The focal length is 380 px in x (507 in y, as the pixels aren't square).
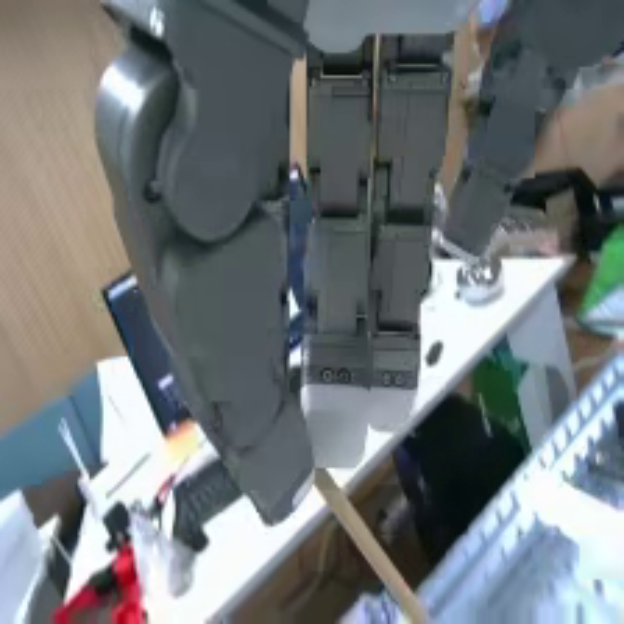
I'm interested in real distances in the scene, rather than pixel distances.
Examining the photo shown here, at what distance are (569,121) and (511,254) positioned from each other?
0.968 m

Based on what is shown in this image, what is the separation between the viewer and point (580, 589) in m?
0.329

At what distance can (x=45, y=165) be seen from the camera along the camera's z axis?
220.4cm

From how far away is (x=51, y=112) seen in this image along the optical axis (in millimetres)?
2184

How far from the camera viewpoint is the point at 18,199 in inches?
85.78

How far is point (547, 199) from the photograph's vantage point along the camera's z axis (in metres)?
2.251

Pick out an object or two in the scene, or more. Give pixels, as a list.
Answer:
- chopstick [369,547]

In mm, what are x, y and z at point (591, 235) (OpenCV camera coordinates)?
(1558, -321, 2138)

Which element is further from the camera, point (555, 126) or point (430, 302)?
point (555, 126)

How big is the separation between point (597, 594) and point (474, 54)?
3631 mm

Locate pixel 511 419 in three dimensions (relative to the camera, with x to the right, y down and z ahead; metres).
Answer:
(0.637, 0.267, 1.241)

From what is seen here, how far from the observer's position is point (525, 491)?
426 mm

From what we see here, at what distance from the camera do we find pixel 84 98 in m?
2.237

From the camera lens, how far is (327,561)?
5.152 ft

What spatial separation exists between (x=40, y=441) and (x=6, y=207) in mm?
1030

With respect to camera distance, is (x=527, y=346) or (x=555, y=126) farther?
(x=555, y=126)

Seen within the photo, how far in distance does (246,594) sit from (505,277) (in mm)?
795
